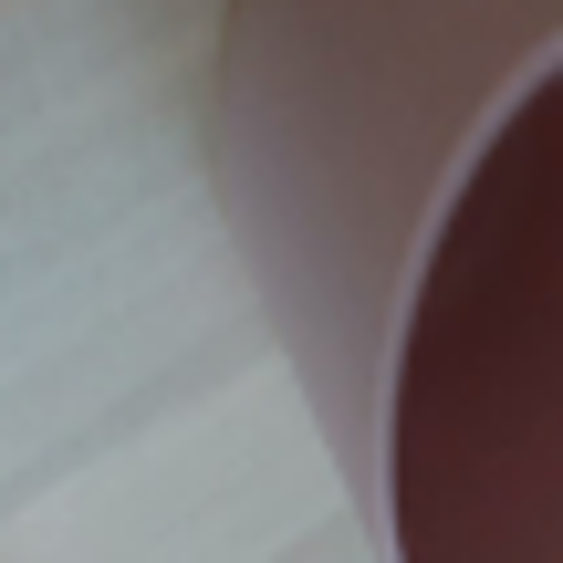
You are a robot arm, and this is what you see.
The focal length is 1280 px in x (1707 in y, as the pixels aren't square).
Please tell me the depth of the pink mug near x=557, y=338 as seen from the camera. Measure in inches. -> 10.1 in.
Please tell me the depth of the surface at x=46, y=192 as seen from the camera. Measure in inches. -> 10.0 in.
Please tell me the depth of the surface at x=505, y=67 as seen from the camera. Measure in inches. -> 7.1 in.
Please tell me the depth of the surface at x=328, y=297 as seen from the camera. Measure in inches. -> 7.8 in.
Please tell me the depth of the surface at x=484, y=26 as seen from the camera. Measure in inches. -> 7.4 in.
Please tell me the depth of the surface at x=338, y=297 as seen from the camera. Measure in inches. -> 7.6 in.
